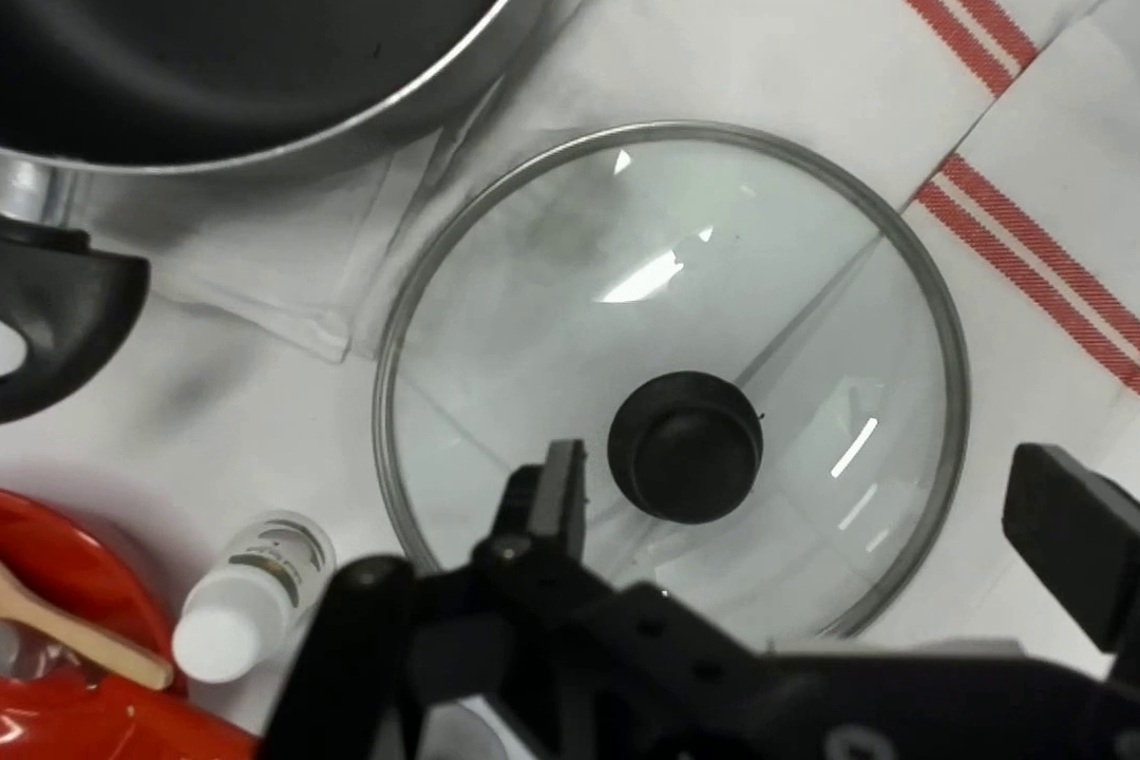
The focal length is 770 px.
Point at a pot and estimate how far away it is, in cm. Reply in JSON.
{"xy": [268, 88], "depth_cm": 29.0}
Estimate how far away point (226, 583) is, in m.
0.278
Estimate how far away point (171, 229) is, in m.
0.297
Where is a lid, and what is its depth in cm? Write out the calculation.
Location: (676, 302)
Opposite edges: (396, 305), (965, 435)
Size in pixels = √((965 - 396)² + (435 - 305)²) = 584 px
Physical size ≈ 24.8 cm
Depth = focal length × physical size / size in pixels = 770 × 24.8 / 584 = 32.7 cm
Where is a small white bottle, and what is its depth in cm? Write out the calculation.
Location: (259, 592)
Opposite edges: (187, 675), (314, 523)
Size in pixels = √((314 - 187)² + (675 - 523)²) = 198 px
Physical size ≈ 7.6 cm
Depth = focal length × physical size / size in pixels = 770 × 7.6 / 198 = 29.6 cm
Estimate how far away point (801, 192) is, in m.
0.316
